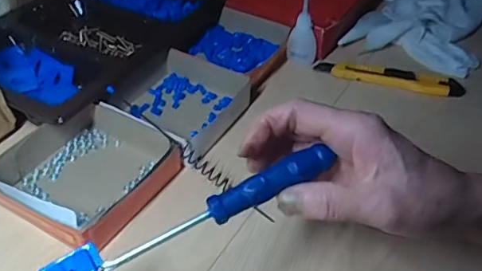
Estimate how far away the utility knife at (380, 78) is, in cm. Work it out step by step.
Edge pixels: (314, 65), (465, 91)
Actual size parallel to the image plane ≈ 18.2 cm
Size in the image = √((465 - 314)² + (91 - 65)²) = 153 px
Focal length ≈ 490 px
Distance = focal length · actual size / size in the image = 490 · 18.2 / 153 = 58.3 cm
